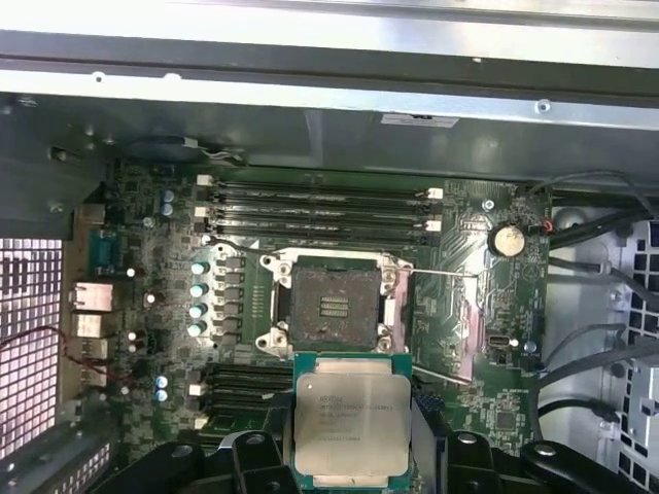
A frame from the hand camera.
1. At what distance from the camera does the cpu appear in centimetres? Digits only.
15.2
2. Estimate the real-world distance between the point at (532, 340) and the point at (478, 423). Measure in centimetres. Digits only.
6.9
3. Distance between the socket at (327, 305) and the point at (547, 436) please
Measure in centimetres. Digits only.
18.7
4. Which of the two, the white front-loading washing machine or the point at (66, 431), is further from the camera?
Not in this picture
5. Tell me the distance from the camera to the point at (64, 387). Measure in centimetres. Digits only.
24.8
